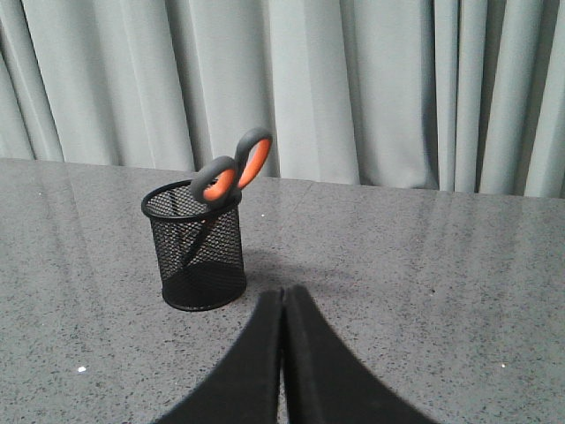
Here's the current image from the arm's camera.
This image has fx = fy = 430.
1. What distance separates point [311, 17] from the camera (cm)? Digits only.
57.0
2. Between point [546, 243] and point [320, 183], what's closest to the camera?
point [546, 243]
3. Which is further off, point [506, 120] or point [360, 239]?
point [506, 120]
4. Distance from point [143, 297] to point [303, 222] (cm)? Digits only.
21.6
5. distance camera point [143, 297]
(Unit: cm) Digits only.
41.7
6. In this picture, how far from the camera is point [303, 222] (cm)? Digits only.
54.8
